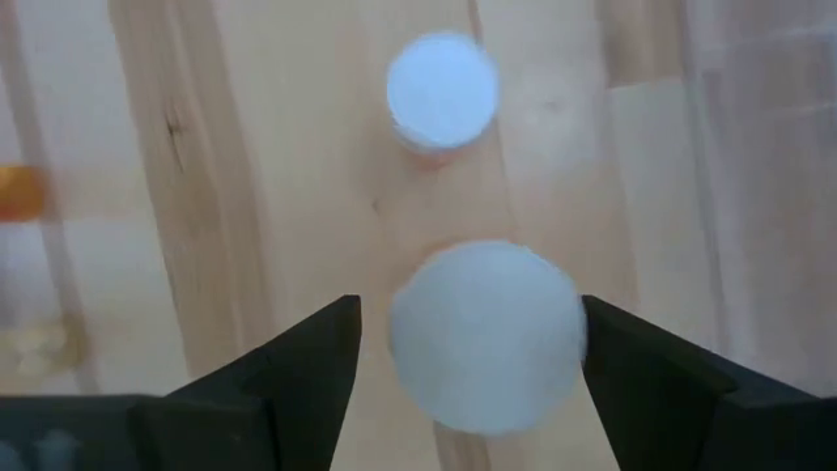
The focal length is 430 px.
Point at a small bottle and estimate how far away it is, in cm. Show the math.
Pixel: (442, 89)
Edge pixels: (435, 33), (450, 149)
Span in the image = sqrt((450 - 435)**2 + (149 - 33)**2) = 117 px
Physical span ~ 2.9 cm
Distance from the camera = focal length * physical span / span in the image = 430 * 2.9 / 117 = 10.7 cm
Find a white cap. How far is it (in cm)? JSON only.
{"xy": [487, 335], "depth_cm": 9.9}
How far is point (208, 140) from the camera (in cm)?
16.4
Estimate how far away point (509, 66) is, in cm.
16.3
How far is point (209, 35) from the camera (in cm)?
16.0
